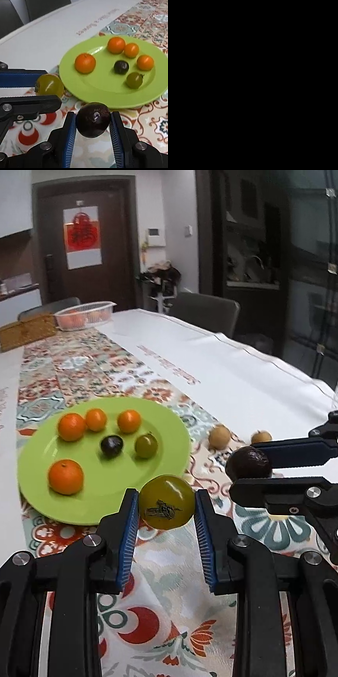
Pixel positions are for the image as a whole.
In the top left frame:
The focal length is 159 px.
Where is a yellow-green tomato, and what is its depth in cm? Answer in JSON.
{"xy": [49, 85], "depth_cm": 13.3}
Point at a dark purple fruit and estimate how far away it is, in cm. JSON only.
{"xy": [93, 120], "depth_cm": 10.7}
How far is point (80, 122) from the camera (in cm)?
11.0
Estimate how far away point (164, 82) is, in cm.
25.4
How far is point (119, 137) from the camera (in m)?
0.085
